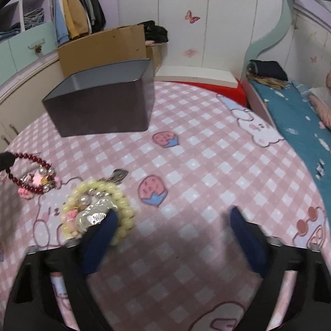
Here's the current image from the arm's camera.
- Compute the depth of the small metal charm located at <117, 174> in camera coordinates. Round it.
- ~15 centimetres
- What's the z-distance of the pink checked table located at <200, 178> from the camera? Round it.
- ~15 centimetres
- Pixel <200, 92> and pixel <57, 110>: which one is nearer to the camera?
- pixel <57, 110>
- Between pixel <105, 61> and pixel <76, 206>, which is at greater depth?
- pixel <105, 61>
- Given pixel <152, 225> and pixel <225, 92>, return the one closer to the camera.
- pixel <152, 225>
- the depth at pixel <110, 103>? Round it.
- ~16 centimetres
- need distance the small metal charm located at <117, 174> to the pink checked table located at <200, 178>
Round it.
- ~8 centimetres
